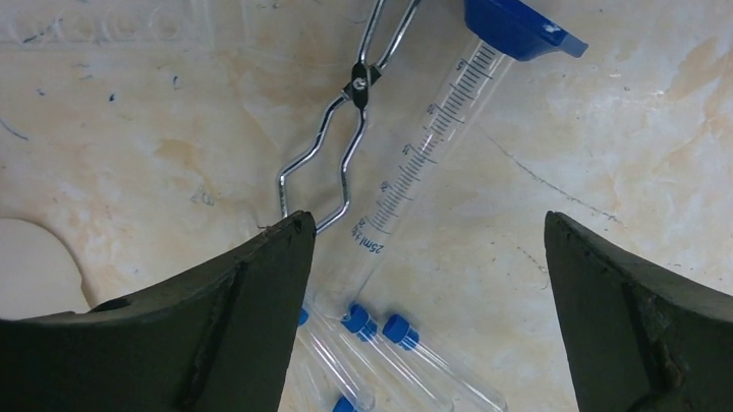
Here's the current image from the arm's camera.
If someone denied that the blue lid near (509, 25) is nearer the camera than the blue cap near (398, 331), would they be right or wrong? wrong
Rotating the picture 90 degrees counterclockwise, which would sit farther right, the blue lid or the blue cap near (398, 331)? the blue cap
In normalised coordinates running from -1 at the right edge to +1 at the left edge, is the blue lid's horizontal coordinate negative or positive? negative
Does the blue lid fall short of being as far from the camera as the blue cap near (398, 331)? yes
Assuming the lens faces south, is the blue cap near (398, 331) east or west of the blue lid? east
